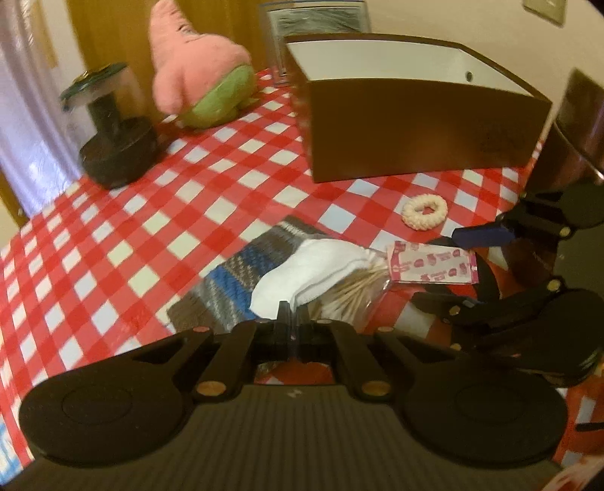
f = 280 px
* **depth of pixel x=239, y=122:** 40.5 centimetres.
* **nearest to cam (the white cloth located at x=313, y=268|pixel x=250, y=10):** The white cloth located at x=313, y=268.
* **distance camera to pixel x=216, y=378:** 6.3 centimetres.
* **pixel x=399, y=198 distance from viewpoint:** 28.1 centimetres.
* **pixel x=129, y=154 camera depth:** 30.7 centimetres.
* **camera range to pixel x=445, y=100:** 22.9 centimetres.
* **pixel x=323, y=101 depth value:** 22.6 centimetres.
